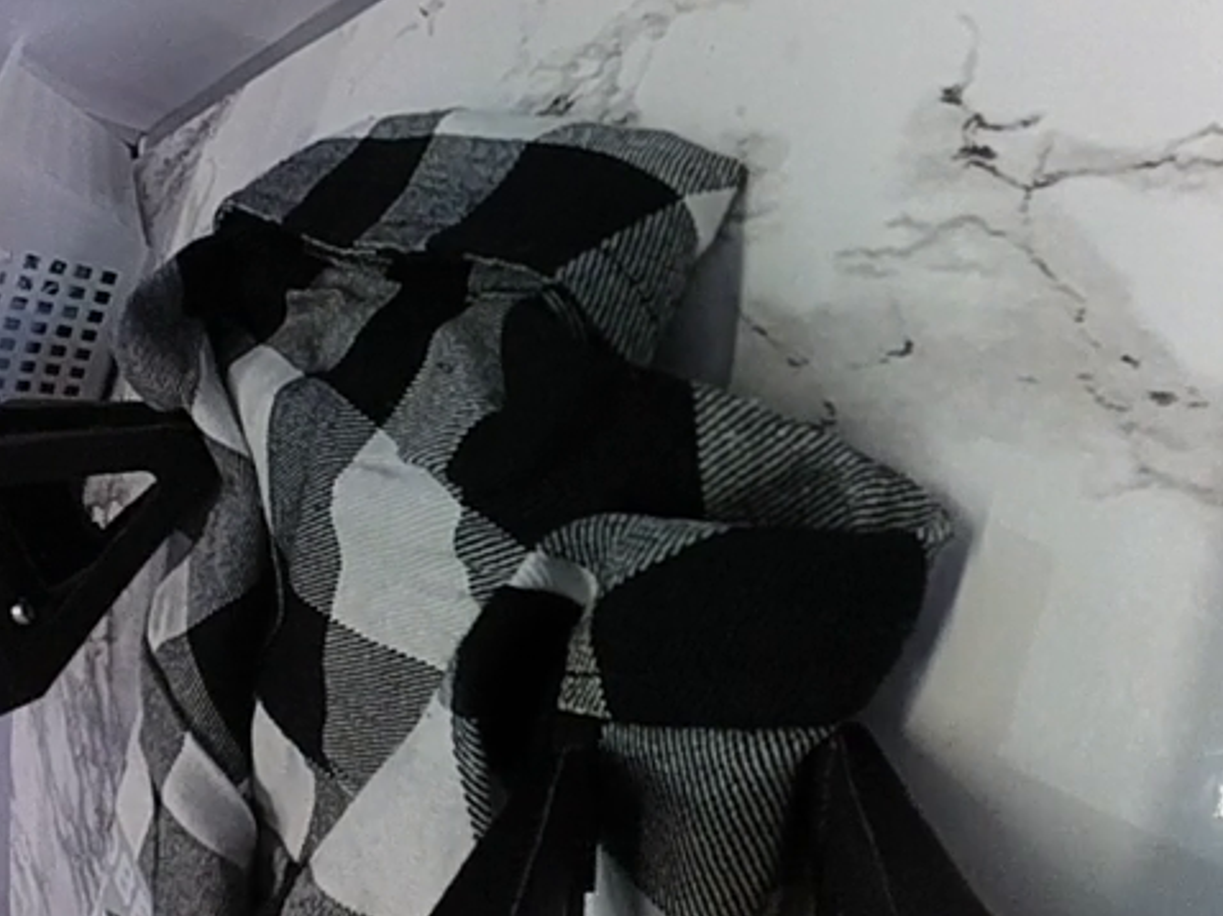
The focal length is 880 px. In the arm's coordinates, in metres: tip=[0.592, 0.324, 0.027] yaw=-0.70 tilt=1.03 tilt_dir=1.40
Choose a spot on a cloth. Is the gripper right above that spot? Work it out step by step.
Cloth: pixel (482, 523)
Where the gripper would land: (695, 783)
Offset right in the image ~ -0.033 m
Offset up in the image ~ 0.033 m
Image right, in the arm's axes = (cos(yaw), sin(yaw)) = (cos(-0.70), sin(-0.70)) = (0.765, -0.644)
Image up, in the arm's axes = (-sin(yaw), cos(yaw)) = (0.644, 0.765)
Move = offset right * image right + offset up * image up = -0.033 * (0.765, -0.644) + 0.033 * (0.644, 0.765) = (-0.004, 0.046) m
Target = tip + move = (0.592, 0.324) + (-0.004, 0.046) = (0.588, 0.370) m
Distance to move = sqrt((-0.004)**2 + 0.046**2) = 0.046 m
Lined up (within 0.02 m)? 0.046 >= 0.02, so no
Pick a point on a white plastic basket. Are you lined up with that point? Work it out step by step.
White plastic basket: pixel (44, 252)
Where the gripper would land: (695, 783)
Offset right in the image ~ -0.330 m
Offset up in the image ~ 0.168 m
Image right, in the arm's axes = (cos(yaw), sin(yaw)) = (cos(-0.70), sin(-0.70)) = (0.765, -0.644)
Image up, in the arm's axes = (-sin(yaw), cos(yaw)) = (0.644, 0.765)
Move = offset right * image right + offset up * image up = -0.330 * (0.765, -0.644) + 0.168 * (0.644, 0.765) = (-0.144, 0.341) m
Target = tip + move = (0.592, 0.324) + (-0.144, 0.341) = (0.448, 0.665) m
Distance to move = sqrt((-0.144)**2 + 0.341**2) = 0.370 m
Lined up (within 0.02 m)? 0.370 >= 0.02, so no
